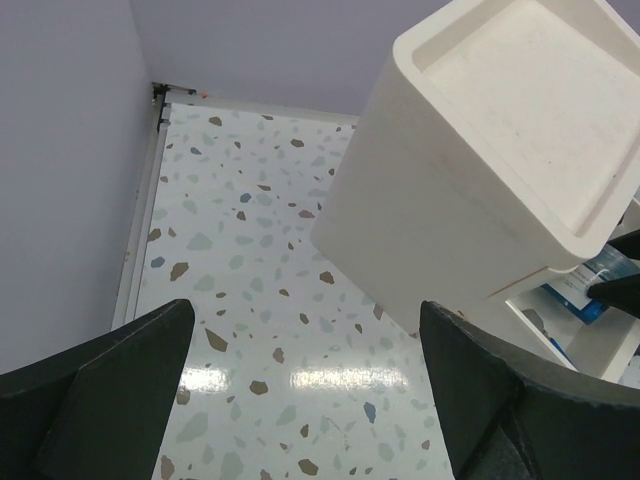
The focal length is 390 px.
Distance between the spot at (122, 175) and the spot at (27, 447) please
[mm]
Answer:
Estimated: 462mm.
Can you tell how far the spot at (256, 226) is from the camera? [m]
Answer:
About 0.485m from the camera.
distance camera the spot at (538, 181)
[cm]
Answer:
That's 28.1cm.
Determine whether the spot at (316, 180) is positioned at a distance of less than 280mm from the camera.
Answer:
no
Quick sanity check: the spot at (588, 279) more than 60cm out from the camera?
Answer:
no
